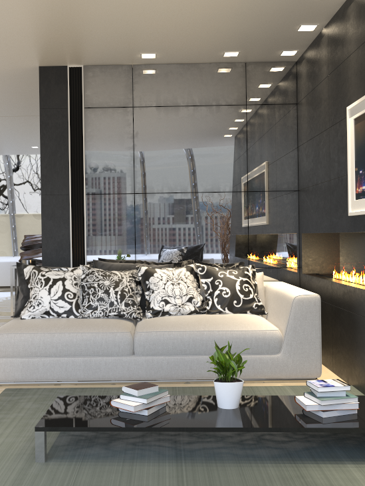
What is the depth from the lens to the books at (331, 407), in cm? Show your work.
Edges: (296, 401), (358, 404)
Real span parallel to the image plane ≈ 34.1 cm
Apparent span = √((358 − 296)² + (404 − 401)²) = 62 px
Focal length ≈ 590 px
Distance from the camera = focal length × real span ÷ apparent span = 590 × 34.1 ÷ 62 = 324.5 cm
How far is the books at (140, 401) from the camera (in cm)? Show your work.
Edges: (110, 404), (169, 394)
Real span parallel to the image plane ≈ 32.8 cm
Apparent span = √((169 − 110)² + (404 − 394)²) = 60 px
Distance from the camera = focal length × real span ÷ apparent span = 590 × 32.8 ÷ 60 = 322.5 cm
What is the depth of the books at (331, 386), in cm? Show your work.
Edges: (308, 386), (349, 385)
Real span parallel to the image plane ≈ 22.2 cm
Apparent span = √((349 − 308)² + (386 − 385)²) = 41 px
Distance from the camera = focal length × real span ÷ apparent span = 590 × 22.2 ÷ 41 = 319.5 cm
